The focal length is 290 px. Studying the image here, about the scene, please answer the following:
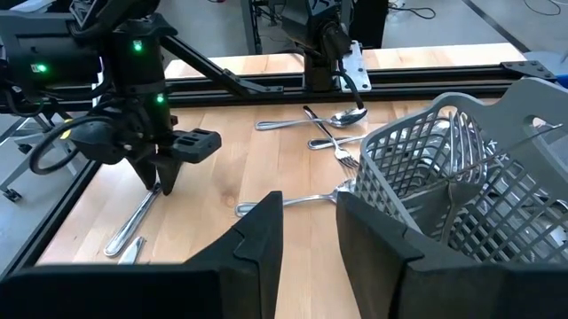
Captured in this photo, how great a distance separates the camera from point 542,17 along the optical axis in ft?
7.825

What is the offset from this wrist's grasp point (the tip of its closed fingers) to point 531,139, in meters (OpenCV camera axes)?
(0.151, -0.030, 0.076)

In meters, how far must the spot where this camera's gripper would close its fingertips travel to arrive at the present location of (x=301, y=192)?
0.277

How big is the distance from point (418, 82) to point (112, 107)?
0.483 m

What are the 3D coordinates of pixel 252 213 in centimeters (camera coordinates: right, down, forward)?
(-0.9, 1.6, 8.3)

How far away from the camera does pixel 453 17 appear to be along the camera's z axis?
255.2 cm

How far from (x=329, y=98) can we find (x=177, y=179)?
0.287m

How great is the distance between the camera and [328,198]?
371 millimetres

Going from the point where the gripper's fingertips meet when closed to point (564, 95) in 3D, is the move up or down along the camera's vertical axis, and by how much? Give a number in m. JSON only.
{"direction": "up", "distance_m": 0.054}

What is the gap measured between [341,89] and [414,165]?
251 millimetres

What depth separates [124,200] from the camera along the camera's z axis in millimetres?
400

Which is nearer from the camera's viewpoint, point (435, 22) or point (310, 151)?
point (310, 151)

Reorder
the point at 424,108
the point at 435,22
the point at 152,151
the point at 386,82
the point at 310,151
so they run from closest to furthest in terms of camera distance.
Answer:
the point at 424,108 → the point at 152,151 → the point at 310,151 → the point at 386,82 → the point at 435,22

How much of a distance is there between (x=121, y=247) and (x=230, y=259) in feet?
1.158

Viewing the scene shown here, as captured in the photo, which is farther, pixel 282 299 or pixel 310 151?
pixel 310 151

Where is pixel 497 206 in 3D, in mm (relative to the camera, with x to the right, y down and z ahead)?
(167, 38, 222)

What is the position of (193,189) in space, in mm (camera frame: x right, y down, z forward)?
(-125, 45, 404)

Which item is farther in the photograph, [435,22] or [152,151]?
[435,22]

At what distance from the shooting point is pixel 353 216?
0.085m

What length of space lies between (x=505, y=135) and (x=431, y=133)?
2.59 inches

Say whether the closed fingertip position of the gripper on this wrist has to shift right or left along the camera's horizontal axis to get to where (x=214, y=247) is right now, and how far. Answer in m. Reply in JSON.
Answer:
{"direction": "left", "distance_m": 0.026}

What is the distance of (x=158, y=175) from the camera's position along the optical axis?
419 mm

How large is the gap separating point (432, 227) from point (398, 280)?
0.733 feet

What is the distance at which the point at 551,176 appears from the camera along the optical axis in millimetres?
178

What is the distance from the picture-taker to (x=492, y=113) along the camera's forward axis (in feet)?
0.689

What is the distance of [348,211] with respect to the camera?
89 mm

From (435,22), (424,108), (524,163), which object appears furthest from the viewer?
(435,22)
